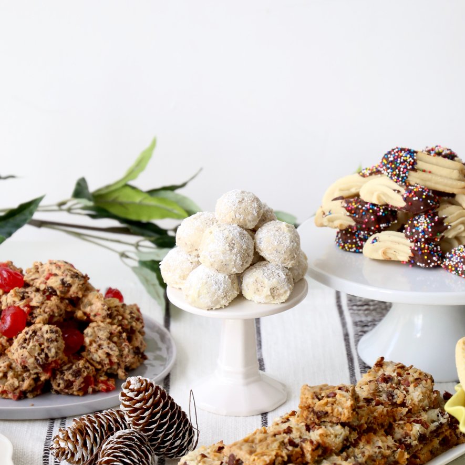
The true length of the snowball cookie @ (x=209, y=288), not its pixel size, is 5 centimetres.
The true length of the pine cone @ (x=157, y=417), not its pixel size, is 8 centimetres.
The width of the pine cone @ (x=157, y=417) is 4 centimetres.
